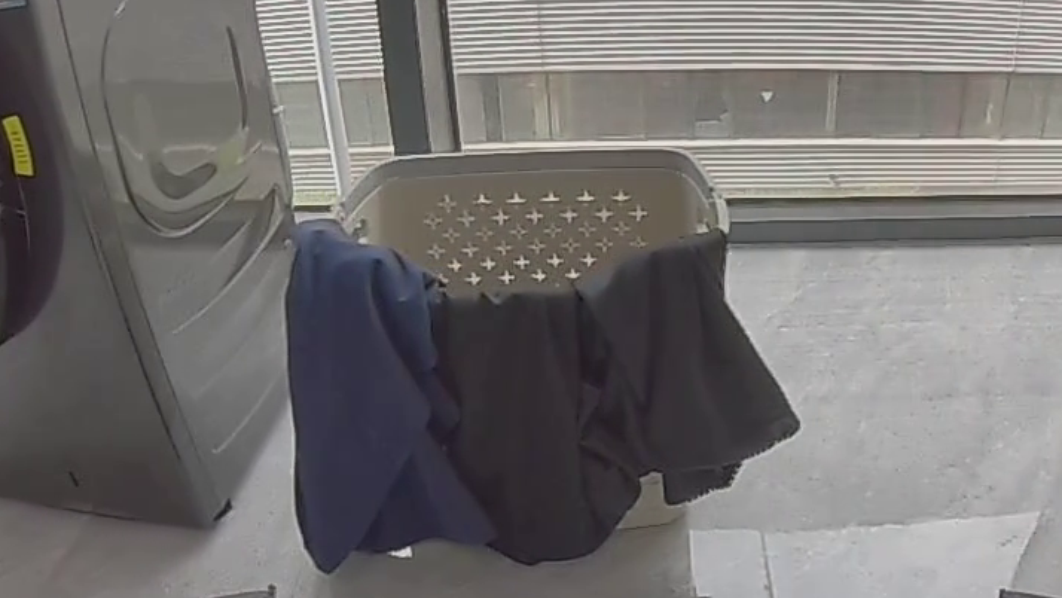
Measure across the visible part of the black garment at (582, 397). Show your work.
True span ≈ 28.4 cm
Opposite edges: (449, 450), (744, 335)
Apparent span = √((744 − 449)² + (450 − 335)²) = 317 px
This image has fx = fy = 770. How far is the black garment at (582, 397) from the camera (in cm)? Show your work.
Distance from the camera = focal length × true span ÷ apparent span = 770 × 28.4 ÷ 317 = 69.0 cm
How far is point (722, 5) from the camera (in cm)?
131.2
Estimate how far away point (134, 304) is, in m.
0.666
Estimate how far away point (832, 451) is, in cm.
90.9
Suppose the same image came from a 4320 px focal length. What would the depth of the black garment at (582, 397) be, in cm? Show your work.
Distance from the camera = focal length × true span ÷ apparent span = 4320 × 28.4 ÷ 317 = 387.0 cm
